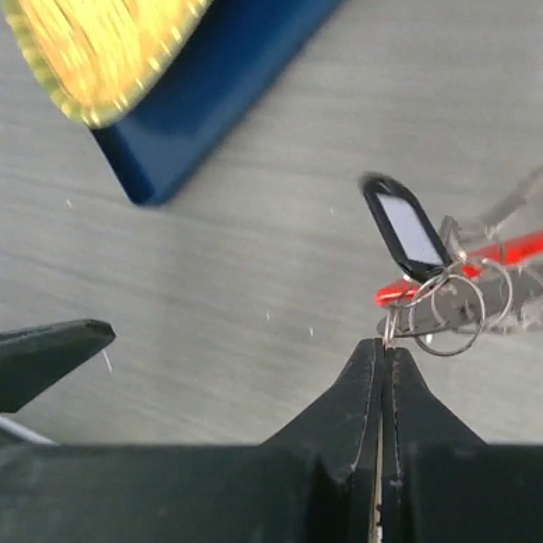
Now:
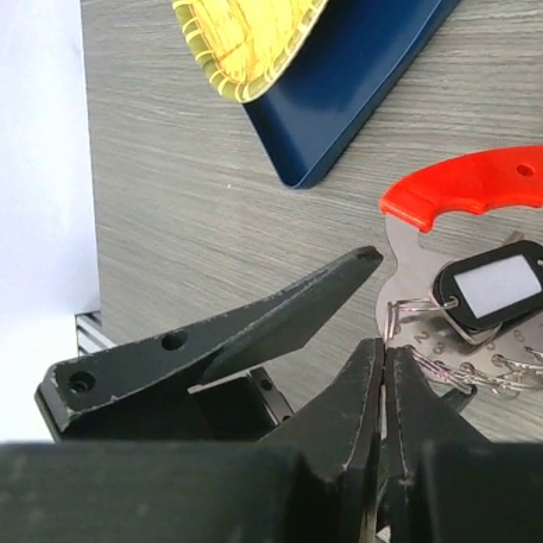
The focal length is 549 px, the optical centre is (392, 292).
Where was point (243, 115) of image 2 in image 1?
[88, 135]
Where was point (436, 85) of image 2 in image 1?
[278, 123]
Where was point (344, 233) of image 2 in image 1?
[193, 250]
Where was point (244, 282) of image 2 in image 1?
[86, 299]
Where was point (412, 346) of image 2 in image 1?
moved
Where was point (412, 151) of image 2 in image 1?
[257, 178]
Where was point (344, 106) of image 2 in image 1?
[193, 134]
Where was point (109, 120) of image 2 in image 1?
out of view
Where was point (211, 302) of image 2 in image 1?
[46, 320]
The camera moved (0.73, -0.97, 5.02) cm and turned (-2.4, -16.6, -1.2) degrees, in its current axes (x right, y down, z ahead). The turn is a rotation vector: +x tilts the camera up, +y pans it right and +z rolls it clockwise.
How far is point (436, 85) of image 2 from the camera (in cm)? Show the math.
In image 1: (278, 123)
Lens distortion: small
Corrected for the turn = (278, 123) rotated by (2.4, 16.6, 1.2) degrees = (442, 100)
Disparity in y = 100 - 85 = 15 px
Pixels from centre = 100 - 292 = -192 px
Depth = (focal length * move down - pixels from centre * move ahead) / disparity = (549 * (-0.97) - (-192) * 5.02) / 15 = (-532.53 - (-963.84)) / 15 = 431.31 / 15 = 28.8 cm
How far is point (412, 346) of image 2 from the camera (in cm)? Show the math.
In image 1: it moved, so can't triangulate
Depth by eye: about 15.1 cm
